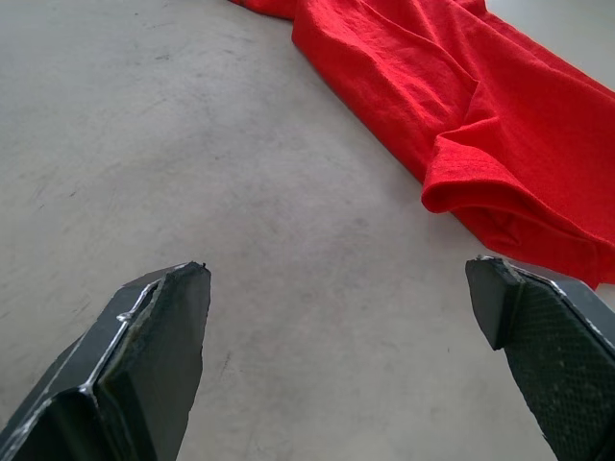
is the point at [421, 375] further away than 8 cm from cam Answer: Yes.
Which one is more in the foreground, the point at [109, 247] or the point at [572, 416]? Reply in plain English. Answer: The point at [572, 416], it seems.
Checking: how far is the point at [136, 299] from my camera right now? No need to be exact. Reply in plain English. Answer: 7 cm or so.
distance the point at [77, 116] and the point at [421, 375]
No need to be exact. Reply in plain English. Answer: About 21 cm, straight-line.
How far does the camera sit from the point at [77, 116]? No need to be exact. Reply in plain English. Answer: The camera is 20 cm from the point at [77, 116].
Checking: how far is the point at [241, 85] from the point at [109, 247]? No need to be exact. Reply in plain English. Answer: About 13 cm, straight-line.
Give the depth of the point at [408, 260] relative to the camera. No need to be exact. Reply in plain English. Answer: Roughly 19 cm from the viewpoint.
